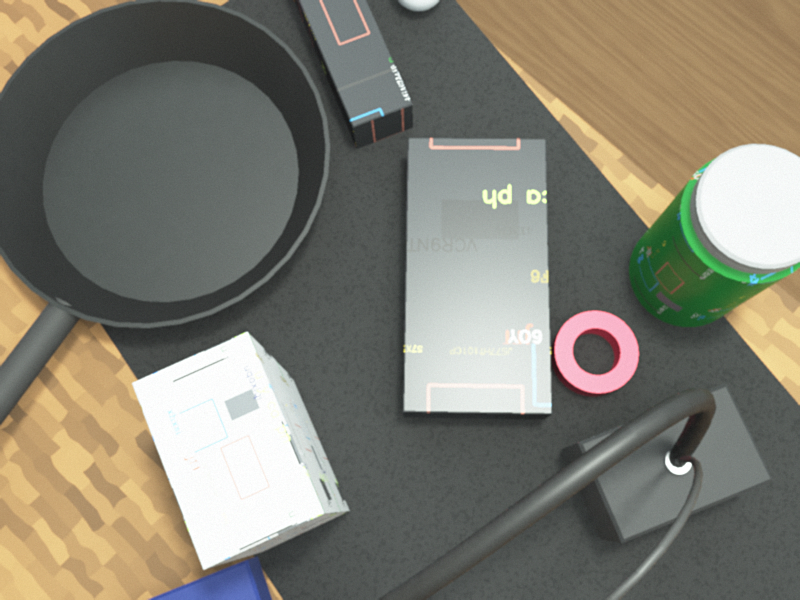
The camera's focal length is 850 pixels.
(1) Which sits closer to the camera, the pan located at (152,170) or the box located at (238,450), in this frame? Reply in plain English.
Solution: the box
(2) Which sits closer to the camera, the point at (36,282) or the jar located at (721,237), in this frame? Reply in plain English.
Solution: the jar located at (721,237)
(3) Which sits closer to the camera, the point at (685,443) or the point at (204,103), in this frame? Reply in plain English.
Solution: the point at (685,443)
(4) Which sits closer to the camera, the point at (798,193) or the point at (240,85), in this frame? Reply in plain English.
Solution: the point at (798,193)
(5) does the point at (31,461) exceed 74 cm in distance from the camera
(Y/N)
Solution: N
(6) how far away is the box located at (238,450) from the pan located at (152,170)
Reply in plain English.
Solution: approx 28.1 cm
